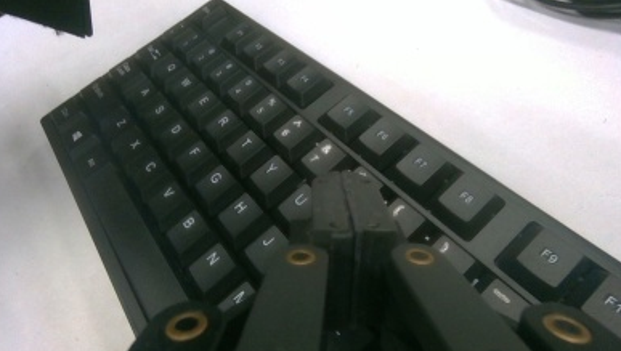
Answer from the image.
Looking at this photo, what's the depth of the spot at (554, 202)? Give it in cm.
13.2 cm
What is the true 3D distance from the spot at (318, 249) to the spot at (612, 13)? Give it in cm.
19.5 cm
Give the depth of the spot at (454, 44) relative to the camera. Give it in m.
0.185 m
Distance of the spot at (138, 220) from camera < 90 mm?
nope
